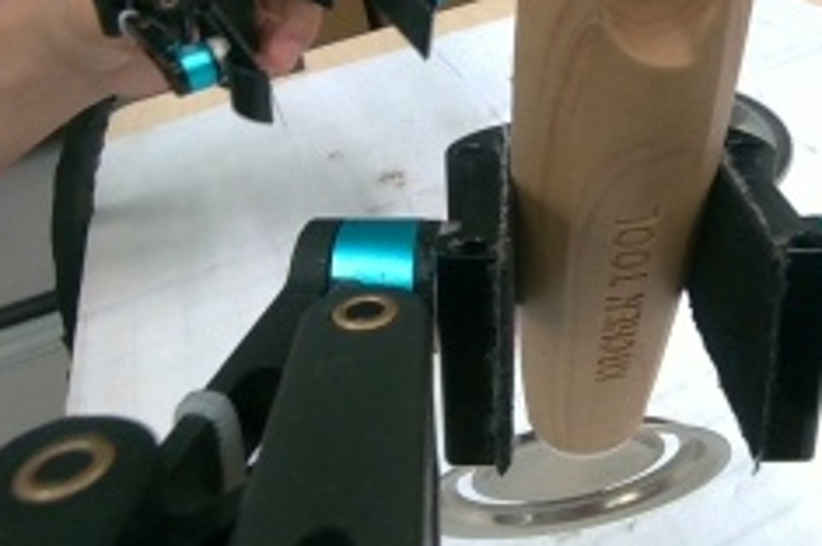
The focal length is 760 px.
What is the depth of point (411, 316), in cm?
6.9
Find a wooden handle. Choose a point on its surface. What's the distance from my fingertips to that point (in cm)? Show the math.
Where the fingertips would meet: at (583, 218), depth: about 11.2 cm
Wooden handle: at (631, 40), depth: about 7.9 cm
Forward = object depth - fingertip depth = 7.9 - 11.2 = -3.3 cm
Right of the fingertips: about 0.2 cm
Down from the fingertips: about -2.1 cm
Straight-line distance = sqrt(forward^2 + right^2 + down^2) = sqrt((-3.3)^2 + 0.2^2 + (-2.1)^2) = 3.9 cm
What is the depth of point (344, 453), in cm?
5.4
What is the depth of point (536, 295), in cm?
10.2
